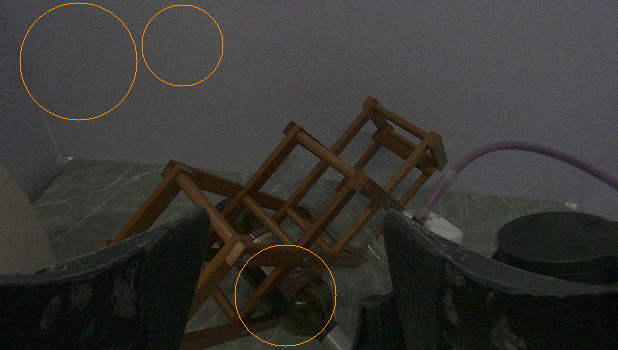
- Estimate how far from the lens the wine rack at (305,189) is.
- The z-distance from the camera to the wine rack at (305,189) is 0.481 m.
